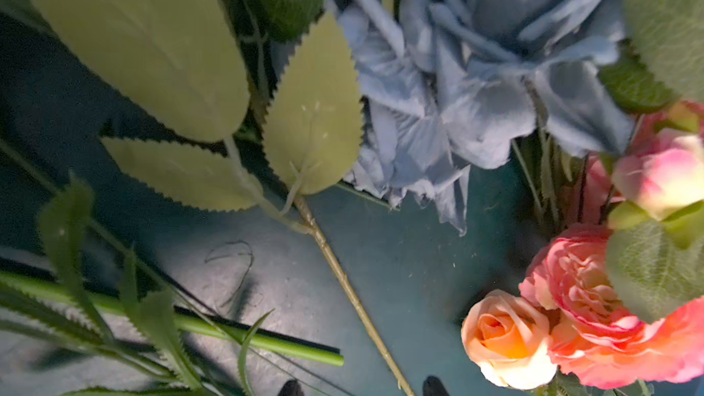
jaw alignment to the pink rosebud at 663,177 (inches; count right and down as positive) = 3.5, -1.7
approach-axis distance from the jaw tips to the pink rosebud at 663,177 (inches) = 1.2
